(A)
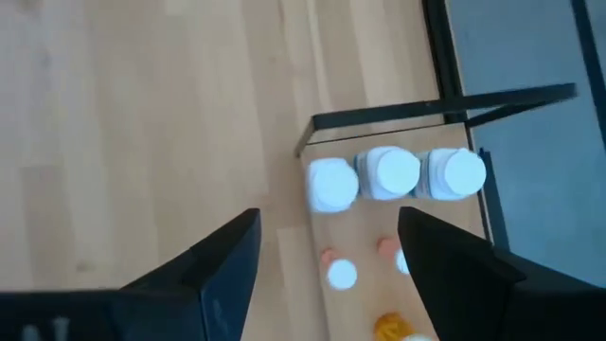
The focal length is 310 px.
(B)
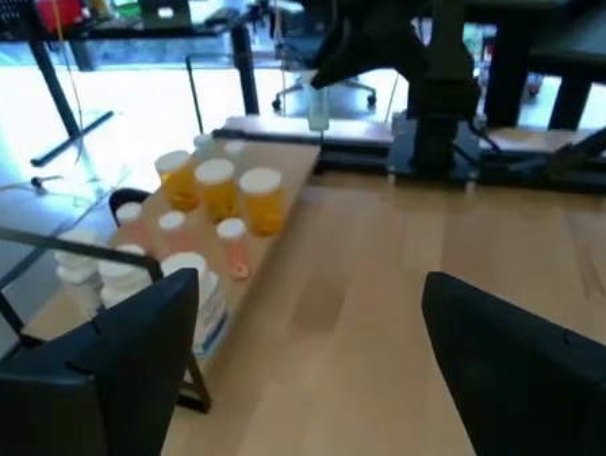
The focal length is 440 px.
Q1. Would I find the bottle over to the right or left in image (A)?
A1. right

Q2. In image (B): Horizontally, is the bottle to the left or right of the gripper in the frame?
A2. left

